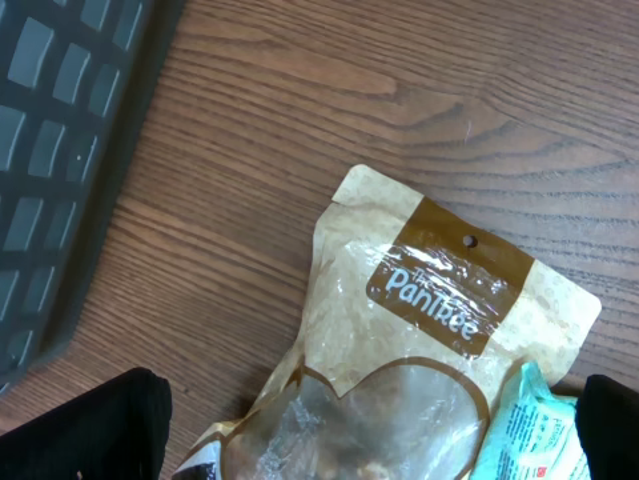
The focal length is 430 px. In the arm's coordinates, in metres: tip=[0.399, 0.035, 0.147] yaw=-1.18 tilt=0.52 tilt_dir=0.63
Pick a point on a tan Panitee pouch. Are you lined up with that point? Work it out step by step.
Tan Panitee pouch: at (437, 307)
Where the gripper would land: (400, 317)
Offset right in the image: about 0.019 m
Offset up in the image: about 0.005 m
Image right, in the arm's axes = (cos(yaw), sin(yaw)) = (cos(-1.18), sin(-1.18)) = (0.381, -0.925)
Image up, in the arm's axes = (-sin(yaw), cos(yaw)) = (0.925, 0.381)
Move = offset right * image right + offset up * image up = 0.019 * (0.381, -0.925) + 0.005 * (0.925, 0.381) = (0.012, -0.016) m
Goal = tip + move = (0.399, 0.035) + (0.012, -0.016) = (0.411, 0.019) m
Distance to move = sqrt(0.012^2 + (-0.016)^2) = 0.02000 m
Lined up (within 0.02 m)? 0.02000 >= 0.02, so no
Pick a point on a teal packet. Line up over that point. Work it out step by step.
Teal packet: at (531, 448)
Where the gripper would land: (400, 317)
Offset right in the image: about 0.064 m
Offset up in the image: about -0.060 m
Image right, in the arm's axes = (cos(yaw), sin(yaw)) = (cos(-1.18), sin(-1.18)) = (0.381, -0.925)
Image up, in the arm's axes = (-sin(yaw), cos(yaw)) = (0.925, 0.381)
Move = offset right * image right + offset up * image up = 0.064 * (0.381, -0.925) + (-0.060) * (0.925, 0.381) = (-0.031, -0.082) m
Goal = tip + move = (0.399, 0.035) + (-0.031, -0.082) = (0.368, -0.047) m
Distance to move = sqrt((-0.031)^2 + (-0.082)^2) = 0.088 m
Lined up already (within 0.02 m)? 0.088 >= 0.02, so no
